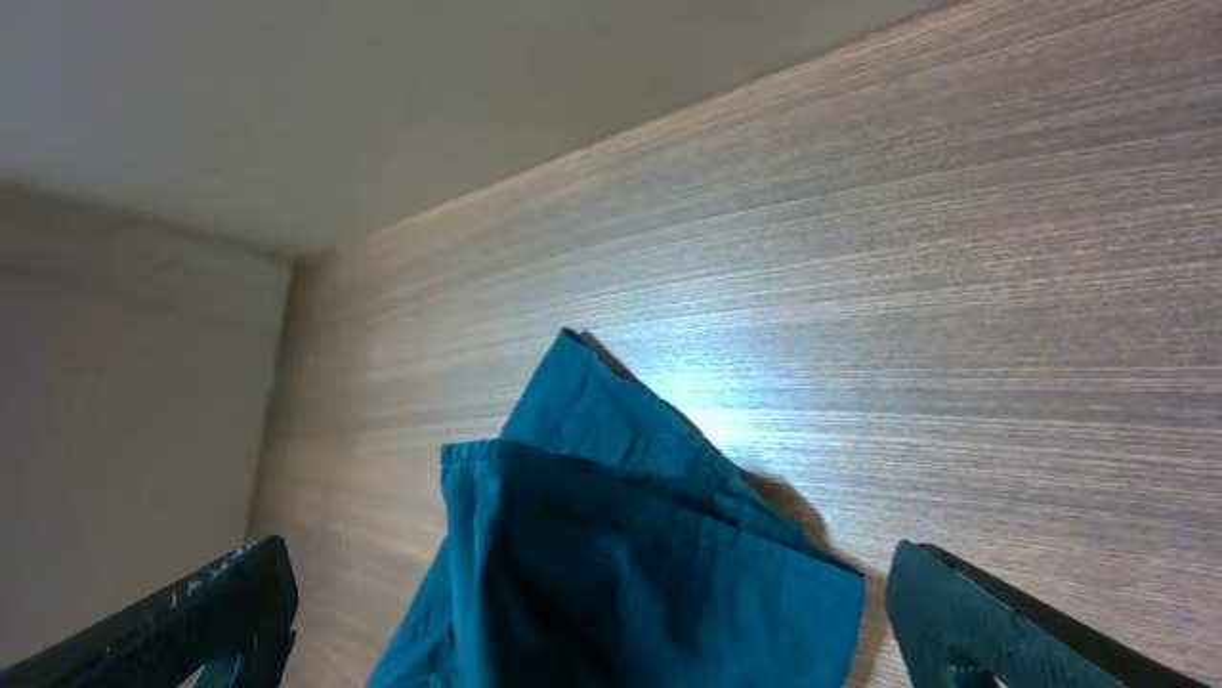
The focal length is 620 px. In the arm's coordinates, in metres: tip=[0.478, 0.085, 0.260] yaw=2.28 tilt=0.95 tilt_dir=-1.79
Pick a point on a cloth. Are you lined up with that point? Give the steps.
Cloth: at (625, 574)
Where the gripper would land, going straight down: (974, 537)
Gap right in the image ≈ -0.195 m
Gap up in the image ≈ -0.025 m
Image right, in the arm's axes = (cos(yaw), sin(yaw)) = (cos(2.28), sin(2.28)) = (-0.651, 0.759)
Image up, in the arm's axes = (-sin(yaw), cos(yaw)) = (-0.759, -0.651)
Move = gap right × image right + gap up × image up = -0.195 × (-0.651, 0.759) + (-0.025) × (-0.759, -0.651) = (0.146, -0.132) m
Goal = tip + move = (0.478, 0.085) + (0.146, -0.132) = (0.624, -0.047) m
Distance to move = √(0.146² + (-0.132)²) = 0.197 m
Lined up (within 0.02 m)? 0.197 ≥ 0.02, so no
